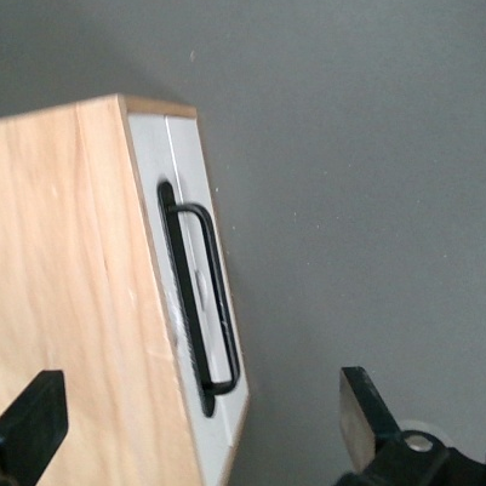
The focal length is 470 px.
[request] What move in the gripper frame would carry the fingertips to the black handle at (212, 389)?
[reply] 0.8 centimetres left / 10.2 centimetres down / 23.1 centimetres forward.
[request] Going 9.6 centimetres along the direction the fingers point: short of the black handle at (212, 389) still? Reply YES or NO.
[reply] YES.
